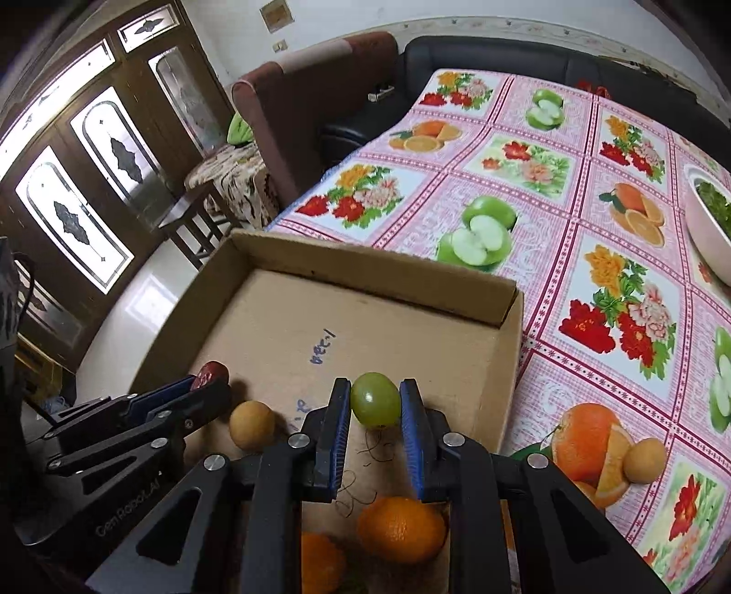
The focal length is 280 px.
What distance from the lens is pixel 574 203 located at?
0.183 m

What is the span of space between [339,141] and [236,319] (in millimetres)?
1112

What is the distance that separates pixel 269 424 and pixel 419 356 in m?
0.087

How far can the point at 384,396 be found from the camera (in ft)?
0.354

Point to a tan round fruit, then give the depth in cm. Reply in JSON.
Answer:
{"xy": [251, 424], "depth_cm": 12.4}

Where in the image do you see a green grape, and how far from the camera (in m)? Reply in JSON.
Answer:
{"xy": [376, 398], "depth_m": 0.107}

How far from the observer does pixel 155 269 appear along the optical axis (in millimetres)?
2000

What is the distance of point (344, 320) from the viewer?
0.171m

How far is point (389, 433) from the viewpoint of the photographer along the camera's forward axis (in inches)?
5.13

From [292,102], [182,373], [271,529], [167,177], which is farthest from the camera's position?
[167,177]

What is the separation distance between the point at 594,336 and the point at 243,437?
0.675 feet

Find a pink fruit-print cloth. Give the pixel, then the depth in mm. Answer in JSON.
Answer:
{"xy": [594, 228], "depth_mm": 166}

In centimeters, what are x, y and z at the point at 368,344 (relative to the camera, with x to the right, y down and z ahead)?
(-0.3, 1.7, 15.9)

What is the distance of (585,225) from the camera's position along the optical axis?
16.9 cm

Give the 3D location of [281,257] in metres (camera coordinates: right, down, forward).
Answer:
(-0.064, -0.040, 0.188)

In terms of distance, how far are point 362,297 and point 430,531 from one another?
136mm

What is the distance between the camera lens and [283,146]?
0.998 m

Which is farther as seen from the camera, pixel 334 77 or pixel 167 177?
pixel 167 177

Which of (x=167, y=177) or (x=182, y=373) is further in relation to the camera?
(x=167, y=177)

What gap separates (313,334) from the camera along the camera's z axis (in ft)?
0.556
